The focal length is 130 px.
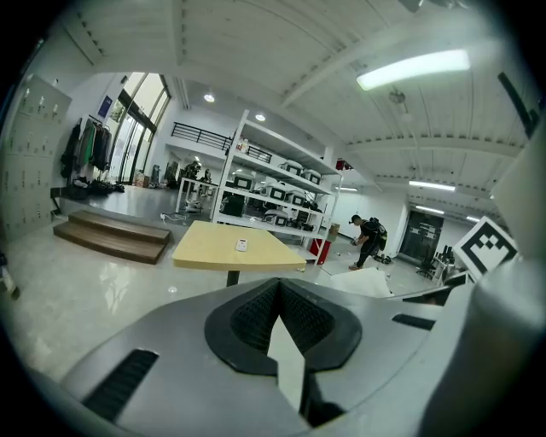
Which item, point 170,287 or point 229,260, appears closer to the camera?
point 229,260

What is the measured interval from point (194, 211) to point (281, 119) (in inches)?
244.12

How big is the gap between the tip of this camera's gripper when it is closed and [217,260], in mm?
428

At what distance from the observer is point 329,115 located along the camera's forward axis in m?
1.992

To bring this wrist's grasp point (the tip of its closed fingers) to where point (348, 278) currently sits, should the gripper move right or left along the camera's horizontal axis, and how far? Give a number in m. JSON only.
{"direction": "right", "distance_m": 0.106}

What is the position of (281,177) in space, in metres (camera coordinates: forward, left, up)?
(2.070, -0.091, 0.660)

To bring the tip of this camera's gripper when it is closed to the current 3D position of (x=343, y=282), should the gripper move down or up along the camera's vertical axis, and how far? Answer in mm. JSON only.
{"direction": "down", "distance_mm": 49}

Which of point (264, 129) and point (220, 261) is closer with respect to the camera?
point (220, 261)

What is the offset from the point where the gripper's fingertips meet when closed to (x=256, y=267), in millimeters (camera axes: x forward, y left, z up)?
(398, 91, -156)

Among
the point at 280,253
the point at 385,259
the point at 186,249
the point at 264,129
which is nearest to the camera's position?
the point at 186,249

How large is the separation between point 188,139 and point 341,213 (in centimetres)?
906.5

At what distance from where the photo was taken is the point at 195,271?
128.9 cm

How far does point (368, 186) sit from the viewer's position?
4967mm

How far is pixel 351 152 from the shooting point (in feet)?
8.902

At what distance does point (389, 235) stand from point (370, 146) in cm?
373.8

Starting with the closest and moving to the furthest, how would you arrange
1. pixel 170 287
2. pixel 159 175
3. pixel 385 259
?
pixel 170 287, pixel 385 259, pixel 159 175

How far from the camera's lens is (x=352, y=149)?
102.79 inches

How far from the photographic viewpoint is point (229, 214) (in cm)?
170.1

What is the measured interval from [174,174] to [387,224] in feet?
35.932

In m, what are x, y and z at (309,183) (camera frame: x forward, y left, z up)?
(1.885, -0.497, 0.515)

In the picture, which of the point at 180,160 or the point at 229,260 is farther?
the point at 180,160

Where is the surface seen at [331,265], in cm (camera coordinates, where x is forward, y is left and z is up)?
(252.5, -117.0, -104.3)

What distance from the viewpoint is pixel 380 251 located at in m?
4.225

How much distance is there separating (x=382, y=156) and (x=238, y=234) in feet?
12.588

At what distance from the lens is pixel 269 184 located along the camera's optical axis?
1744 mm

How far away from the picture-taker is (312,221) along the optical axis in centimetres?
275.6

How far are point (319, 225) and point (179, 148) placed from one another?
26.662 ft
